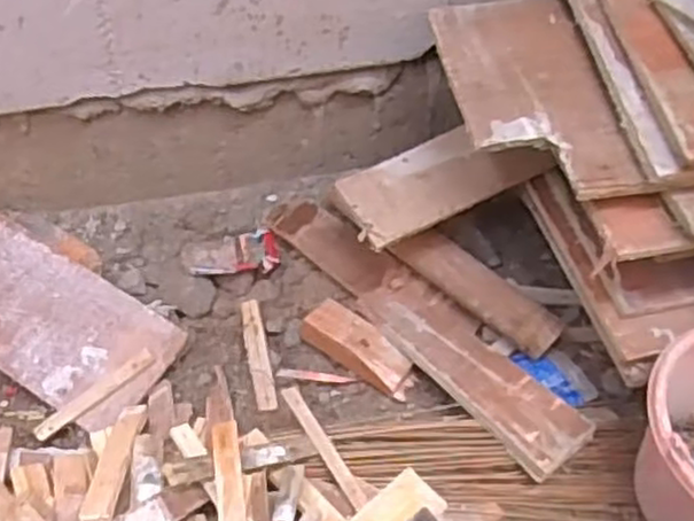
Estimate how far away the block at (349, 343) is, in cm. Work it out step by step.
Opposite edges: (307, 313), (411, 384)
Physical span ≈ 15.4 cm
Span in pixels = √((411 − 307)² + (384 − 313)²) = 126 px
Focal length ≈ 810 px
Distance = focal length × physical span ÷ span in pixels = 810 × 15.4 ÷ 126 = 99.0 cm
